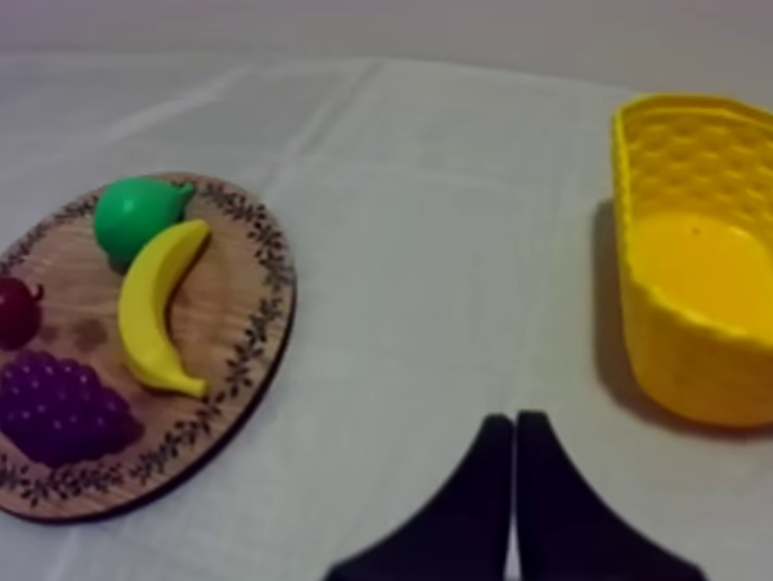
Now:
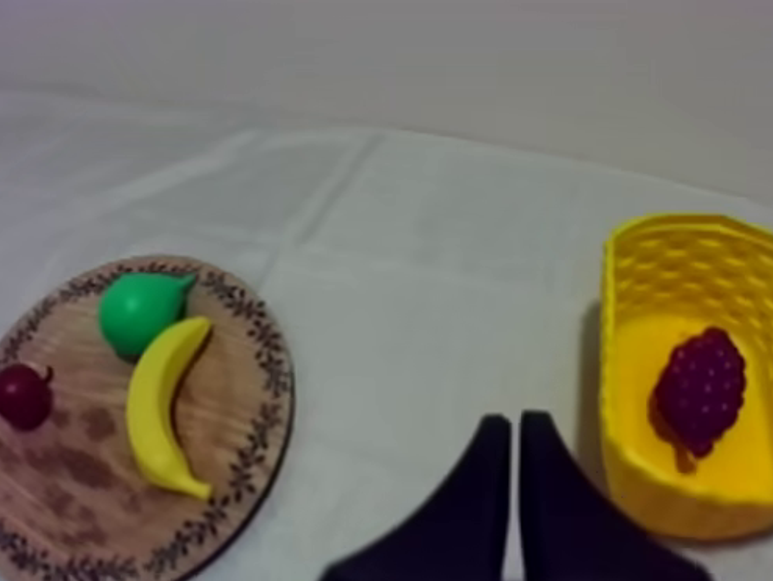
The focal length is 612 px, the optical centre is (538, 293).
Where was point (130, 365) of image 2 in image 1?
[124, 272]
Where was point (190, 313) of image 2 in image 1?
[187, 219]
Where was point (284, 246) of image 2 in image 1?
[284, 161]
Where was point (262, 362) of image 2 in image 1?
[262, 260]
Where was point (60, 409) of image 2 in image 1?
[49, 325]
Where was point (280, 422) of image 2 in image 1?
[281, 314]
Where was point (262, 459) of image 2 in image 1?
[260, 352]
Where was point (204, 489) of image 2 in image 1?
[197, 385]
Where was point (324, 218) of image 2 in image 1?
[326, 134]
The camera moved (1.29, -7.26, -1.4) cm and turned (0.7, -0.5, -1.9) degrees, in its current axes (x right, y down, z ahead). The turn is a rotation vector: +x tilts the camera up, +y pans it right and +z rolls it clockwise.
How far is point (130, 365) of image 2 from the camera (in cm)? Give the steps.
In image 1: (124, 272)
Lens distortion: too large to triangulate
Depth ≈ 39.1 cm
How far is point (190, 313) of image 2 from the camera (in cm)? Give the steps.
In image 1: (187, 219)
Lens distortion: too large to triangulate
Depth ≈ 42.4 cm
